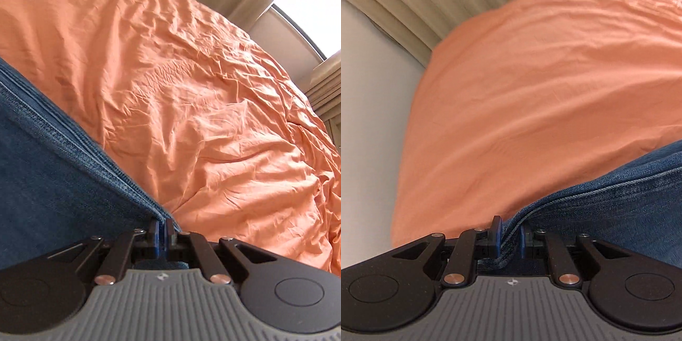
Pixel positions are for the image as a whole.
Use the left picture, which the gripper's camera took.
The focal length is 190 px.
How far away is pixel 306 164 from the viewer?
425 millimetres

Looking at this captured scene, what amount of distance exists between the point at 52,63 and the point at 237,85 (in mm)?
369

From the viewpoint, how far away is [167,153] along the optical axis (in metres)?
0.263

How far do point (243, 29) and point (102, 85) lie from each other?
1.219 metres

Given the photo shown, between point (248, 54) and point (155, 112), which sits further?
point (248, 54)

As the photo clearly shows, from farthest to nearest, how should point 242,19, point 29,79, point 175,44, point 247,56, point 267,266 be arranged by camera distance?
point 242,19
point 247,56
point 175,44
point 29,79
point 267,266

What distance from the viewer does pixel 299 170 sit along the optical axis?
0.396 metres

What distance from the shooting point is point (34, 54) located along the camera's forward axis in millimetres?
225

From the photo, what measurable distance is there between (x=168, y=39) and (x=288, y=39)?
1.152 meters

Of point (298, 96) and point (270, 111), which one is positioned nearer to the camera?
point (270, 111)

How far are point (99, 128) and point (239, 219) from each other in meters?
0.242

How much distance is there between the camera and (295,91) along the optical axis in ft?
1.807

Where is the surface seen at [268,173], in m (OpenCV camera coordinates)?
(0.189, 0.006, 0.344)

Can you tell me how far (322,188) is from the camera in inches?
16.76

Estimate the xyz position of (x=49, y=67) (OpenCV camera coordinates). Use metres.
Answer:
(-0.186, -0.163, 0.230)

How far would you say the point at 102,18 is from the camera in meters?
0.307

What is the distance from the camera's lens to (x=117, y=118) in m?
0.250

